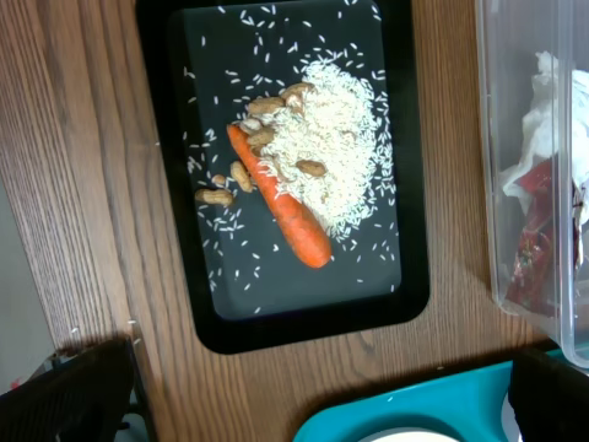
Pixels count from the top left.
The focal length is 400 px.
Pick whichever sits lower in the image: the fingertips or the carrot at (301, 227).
the fingertips
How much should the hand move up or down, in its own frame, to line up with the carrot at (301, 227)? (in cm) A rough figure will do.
down by 7 centimeters
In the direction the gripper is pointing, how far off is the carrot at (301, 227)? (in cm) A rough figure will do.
approx. 21 centimeters
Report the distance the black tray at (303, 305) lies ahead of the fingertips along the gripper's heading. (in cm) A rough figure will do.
approx. 21 centimeters
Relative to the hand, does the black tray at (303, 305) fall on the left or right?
left
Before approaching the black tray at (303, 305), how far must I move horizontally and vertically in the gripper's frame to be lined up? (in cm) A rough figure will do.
left by 2 centimeters, down by 15 centimeters
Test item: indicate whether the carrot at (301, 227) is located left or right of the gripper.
left
